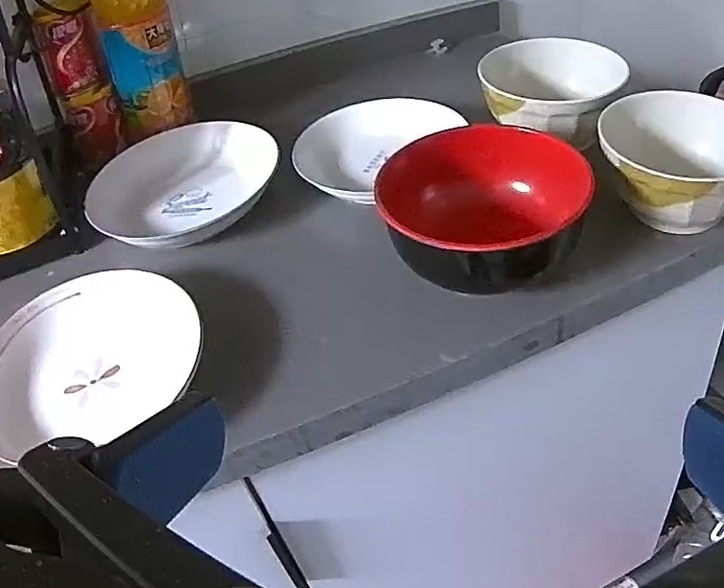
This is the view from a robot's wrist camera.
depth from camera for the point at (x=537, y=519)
roughly 0.723 m
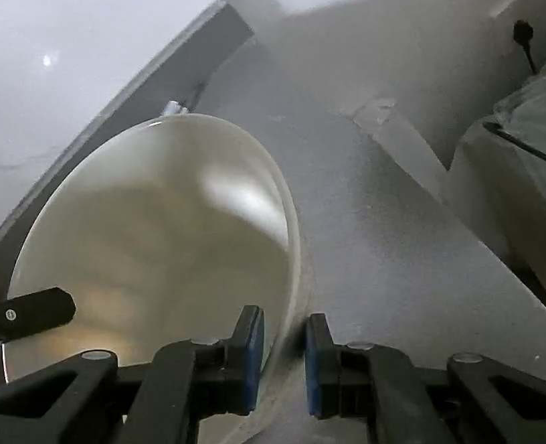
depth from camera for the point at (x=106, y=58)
roughly 0.405 m
